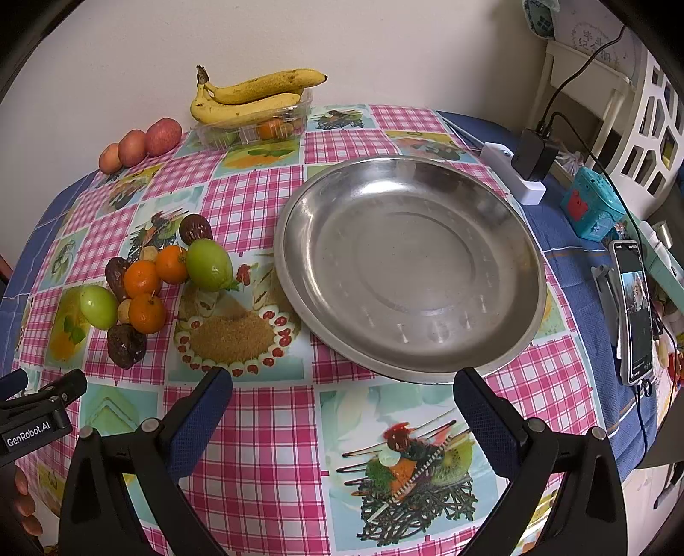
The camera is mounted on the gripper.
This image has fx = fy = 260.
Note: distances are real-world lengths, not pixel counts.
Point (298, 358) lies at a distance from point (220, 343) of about 6 centimeters.
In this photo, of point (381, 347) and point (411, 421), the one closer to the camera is point (411, 421).
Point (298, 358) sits 18 centimeters from the camera.
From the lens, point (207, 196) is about 27 centimeters away.
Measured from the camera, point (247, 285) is 22 centimeters away.
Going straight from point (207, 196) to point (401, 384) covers 29 centimeters.
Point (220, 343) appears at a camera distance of 19 centimeters.
